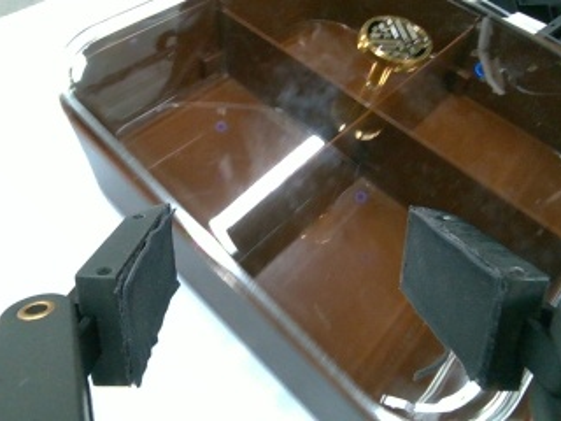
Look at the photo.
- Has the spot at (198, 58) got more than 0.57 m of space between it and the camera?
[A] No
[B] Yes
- [A] No
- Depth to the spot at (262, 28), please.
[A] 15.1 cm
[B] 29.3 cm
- [B] 29.3 cm
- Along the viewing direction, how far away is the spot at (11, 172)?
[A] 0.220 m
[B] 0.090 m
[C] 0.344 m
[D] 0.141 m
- [A] 0.220 m
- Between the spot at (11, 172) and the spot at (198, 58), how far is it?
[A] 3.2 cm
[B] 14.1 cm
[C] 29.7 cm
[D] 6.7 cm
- [B] 14.1 cm
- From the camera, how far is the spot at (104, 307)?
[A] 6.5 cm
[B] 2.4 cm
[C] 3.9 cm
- [A] 6.5 cm
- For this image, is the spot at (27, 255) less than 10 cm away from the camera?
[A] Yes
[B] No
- [B] No
